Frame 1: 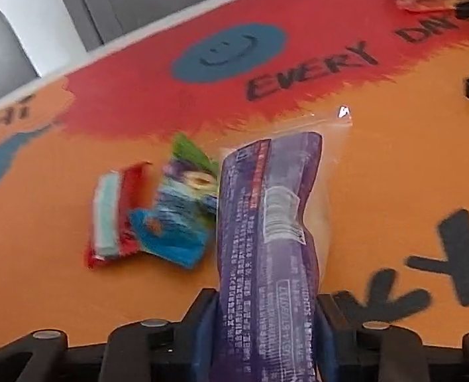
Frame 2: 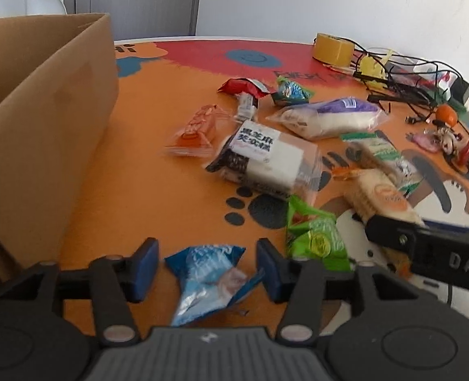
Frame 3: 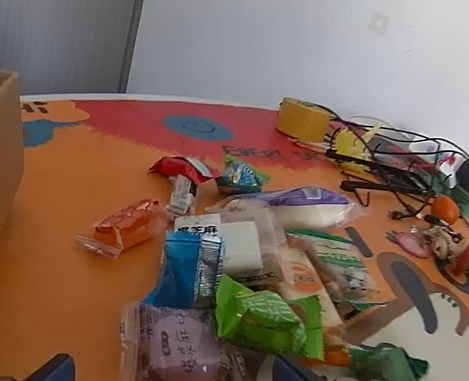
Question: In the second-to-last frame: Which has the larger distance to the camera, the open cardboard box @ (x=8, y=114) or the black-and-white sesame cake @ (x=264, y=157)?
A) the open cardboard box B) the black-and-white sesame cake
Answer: B

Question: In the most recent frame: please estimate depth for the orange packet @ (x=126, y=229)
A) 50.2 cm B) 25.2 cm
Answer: B

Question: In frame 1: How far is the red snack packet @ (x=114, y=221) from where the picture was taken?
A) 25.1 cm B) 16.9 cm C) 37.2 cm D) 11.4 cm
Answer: A

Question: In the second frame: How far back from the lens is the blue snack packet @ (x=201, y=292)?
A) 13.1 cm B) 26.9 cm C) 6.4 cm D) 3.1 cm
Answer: A

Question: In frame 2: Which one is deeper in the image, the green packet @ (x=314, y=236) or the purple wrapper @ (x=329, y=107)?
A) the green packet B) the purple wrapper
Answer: B

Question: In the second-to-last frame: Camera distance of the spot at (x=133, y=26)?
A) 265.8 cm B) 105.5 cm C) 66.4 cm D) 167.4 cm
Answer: D

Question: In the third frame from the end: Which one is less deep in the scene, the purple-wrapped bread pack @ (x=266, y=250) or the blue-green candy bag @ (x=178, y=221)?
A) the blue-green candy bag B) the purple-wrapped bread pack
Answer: B

